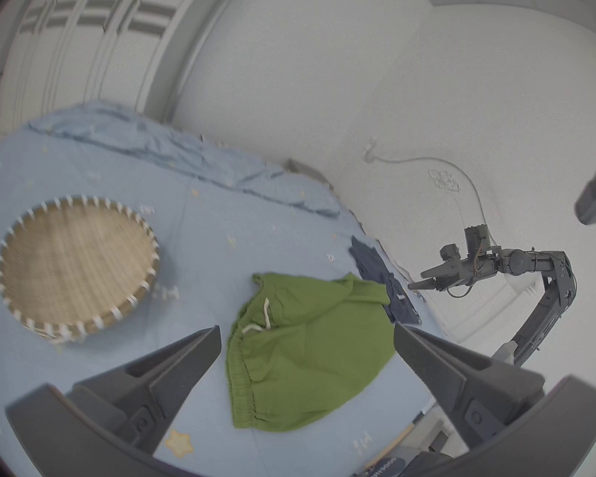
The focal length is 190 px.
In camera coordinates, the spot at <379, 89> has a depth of 138.8 centimetres.
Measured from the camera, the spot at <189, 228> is 44.8 centimetres away.
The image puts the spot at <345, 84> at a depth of 143.9 centimetres.
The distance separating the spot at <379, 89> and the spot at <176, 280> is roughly 206.6 centimetres.
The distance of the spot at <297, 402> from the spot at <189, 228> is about 44.2 centimetres.
